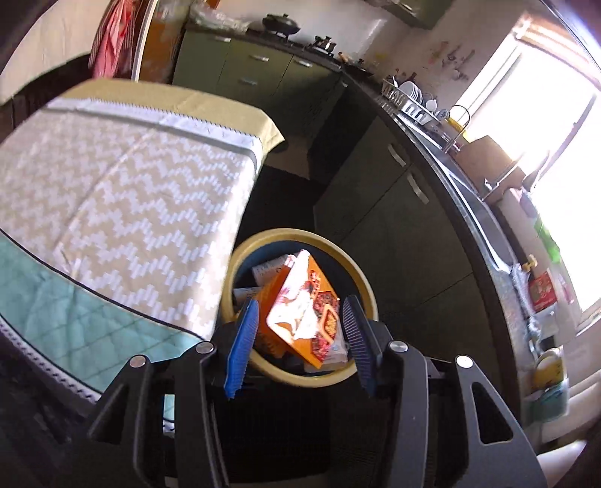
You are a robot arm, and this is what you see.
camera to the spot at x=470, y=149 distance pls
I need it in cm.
86.2 cm
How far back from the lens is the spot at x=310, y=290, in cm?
28.4 cm
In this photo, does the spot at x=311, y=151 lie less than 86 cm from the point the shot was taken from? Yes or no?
no
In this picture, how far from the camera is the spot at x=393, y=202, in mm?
682 mm
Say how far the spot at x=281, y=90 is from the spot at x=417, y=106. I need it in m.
1.033 m
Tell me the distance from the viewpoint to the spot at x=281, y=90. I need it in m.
1.504 m
